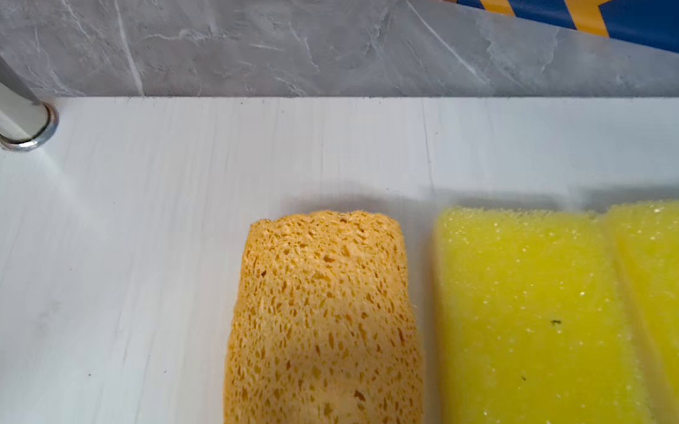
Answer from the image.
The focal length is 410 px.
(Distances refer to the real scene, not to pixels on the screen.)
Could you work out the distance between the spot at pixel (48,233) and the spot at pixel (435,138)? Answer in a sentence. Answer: The straight-line distance between the spot at pixel (48,233) and the spot at pixel (435,138) is 19.5 centimetres.
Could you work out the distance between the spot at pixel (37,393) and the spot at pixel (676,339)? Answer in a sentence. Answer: The straight-line distance between the spot at pixel (37,393) and the spot at pixel (676,339) is 24.9 centimetres.
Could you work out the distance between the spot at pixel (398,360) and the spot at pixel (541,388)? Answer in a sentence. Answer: The straight-line distance between the spot at pixel (398,360) and the spot at pixel (541,388) is 5.3 centimetres.
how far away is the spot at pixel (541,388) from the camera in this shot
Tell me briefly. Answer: The spot at pixel (541,388) sits 14.6 centimetres from the camera.
